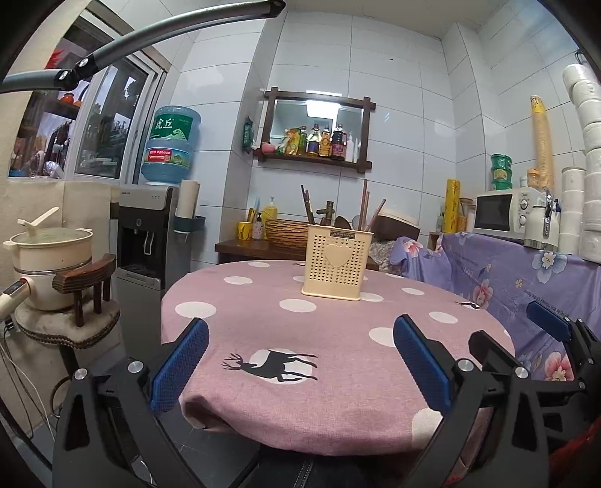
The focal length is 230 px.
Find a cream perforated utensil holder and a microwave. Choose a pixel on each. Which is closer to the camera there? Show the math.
Cream perforated utensil holder: pixel (337, 253), depth ≈ 48.4 cm
Microwave: pixel (489, 222), depth ≈ 91.0 cm
Depths: 48.4 < 91.0
Closer to the camera: cream perforated utensil holder
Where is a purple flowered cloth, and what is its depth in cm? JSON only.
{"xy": [460, 273], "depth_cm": 99.1}
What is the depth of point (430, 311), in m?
0.459
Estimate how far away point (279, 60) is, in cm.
132.3
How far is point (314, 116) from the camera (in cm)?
139.2
